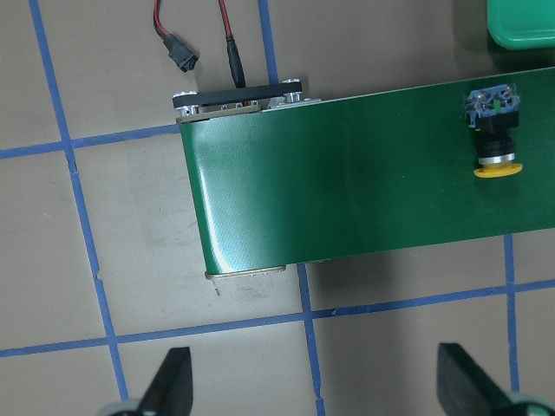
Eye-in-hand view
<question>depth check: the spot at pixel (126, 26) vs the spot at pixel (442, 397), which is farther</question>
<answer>spot at pixel (126, 26)</answer>
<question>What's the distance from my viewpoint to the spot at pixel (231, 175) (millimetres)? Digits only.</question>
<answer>382</answer>
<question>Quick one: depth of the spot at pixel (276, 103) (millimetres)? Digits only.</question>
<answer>400</answer>
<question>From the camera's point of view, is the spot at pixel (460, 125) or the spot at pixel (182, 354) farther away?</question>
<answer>spot at pixel (460, 125)</answer>
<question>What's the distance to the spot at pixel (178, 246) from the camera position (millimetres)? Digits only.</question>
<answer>469</answer>
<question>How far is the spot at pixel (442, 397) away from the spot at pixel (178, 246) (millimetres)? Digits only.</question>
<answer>372</answer>
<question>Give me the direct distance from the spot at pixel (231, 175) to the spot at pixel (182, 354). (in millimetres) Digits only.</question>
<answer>258</answer>
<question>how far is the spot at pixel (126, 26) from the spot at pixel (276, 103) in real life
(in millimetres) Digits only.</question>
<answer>184</answer>
